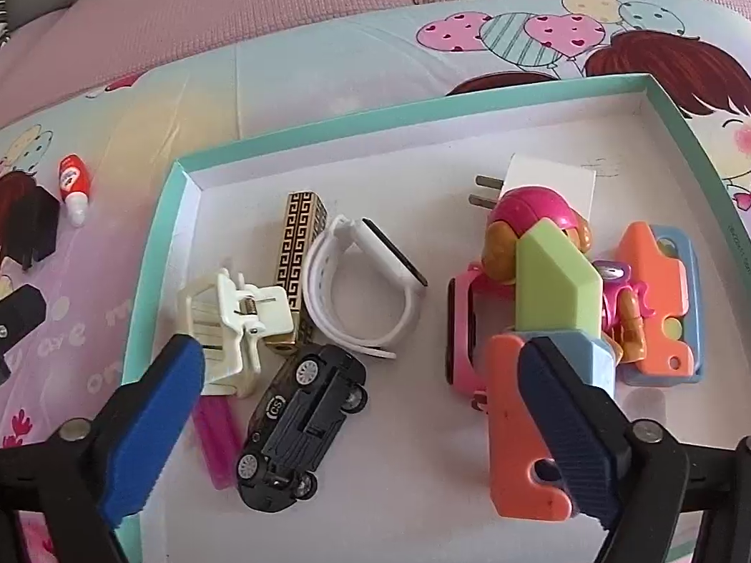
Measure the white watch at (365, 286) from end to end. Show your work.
Physical span ≈ 4.7 cm
Edges: (320, 331), (400, 252)
Span in the image = sqrt((400 - 320)^2 + (331 - 252)^2) = 112 px
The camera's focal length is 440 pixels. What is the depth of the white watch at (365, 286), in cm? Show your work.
Depth = focal length * physical span / span in the image = 440 * 4.7 / 112 = 18.5 cm
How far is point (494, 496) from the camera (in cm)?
12.7
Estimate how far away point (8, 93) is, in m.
0.548
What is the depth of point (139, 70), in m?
0.431
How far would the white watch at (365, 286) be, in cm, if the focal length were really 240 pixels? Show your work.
Depth = focal length * physical span / span in the image = 240 * 4.7 / 112 = 10.1 cm
